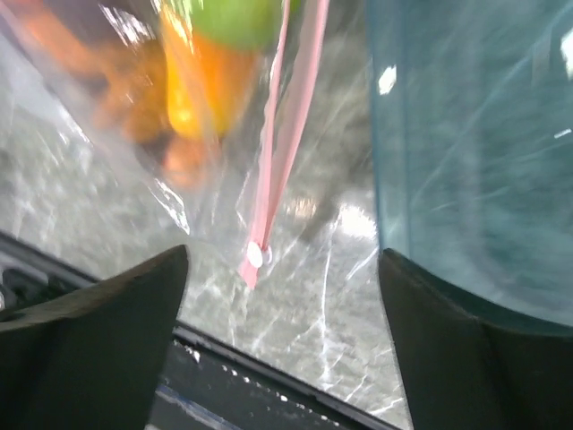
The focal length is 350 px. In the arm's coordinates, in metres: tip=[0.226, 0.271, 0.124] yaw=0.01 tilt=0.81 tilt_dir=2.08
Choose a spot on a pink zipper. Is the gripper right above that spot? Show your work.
Pink zipper: pixel (265, 202)
Spot straight below the gripper: (358, 212)
Offset right in the image ~ -0.032 m
Offset up in the image ~ 0.015 m
Image right, in the arm's axes = (cos(yaw), sin(yaw)) = (cos(0.01), sin(0.01)) = (1.000, 0.010)
Image up, in the arm's axes = (-sin(yaw), cos(yaw)) = (-0.010, 1.000)
Move = offset right * image right + offset up * image up = -0.032 * (1.000, 0.010) + 0.015 * (-0.010, 1.000) = (-0.032, 0.015) m
Goal = tip + move = (0.226, 0.271) + (-0.032, 0.015) = (0.194, 0.286) m
Distance to move = sqrt((-0.032)**2 + 0.015**2) = 0.035 m
Lined up (within 0.02 m)? 0.035 >= 0.02, so no
